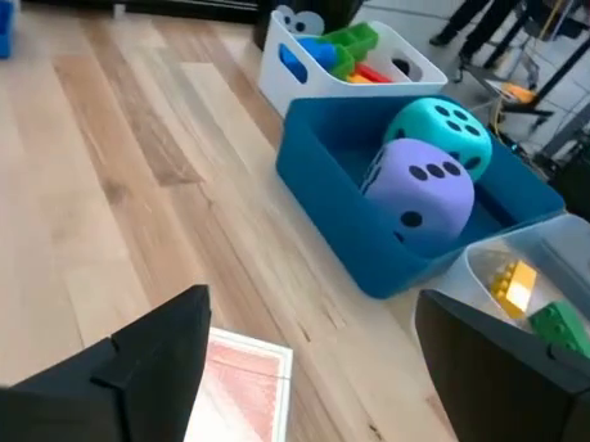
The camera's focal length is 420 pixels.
Input: In a horizontally mirrored copy of this shot, the purple die @ 419,188 sits on which side of the green brick @ 555,323, left or right?
Output: Right.
Input: To help someone find the purple die @ 419,188, should I tell them to look left of the green brick @ 555,323 in the image?
Output: Yes.
Input: Scrolling through this picture from its lower end, which of the purple die @ 419,188 or the green brick @ 555,323 do you come across first?
Output: The green brick.
Input: Suppose the gripper picks items starting from the bottom of the frame and working up. Which of the purple die @ 419,188 or the green brick @ 555,323 does it pick first?
Output: The green brick.
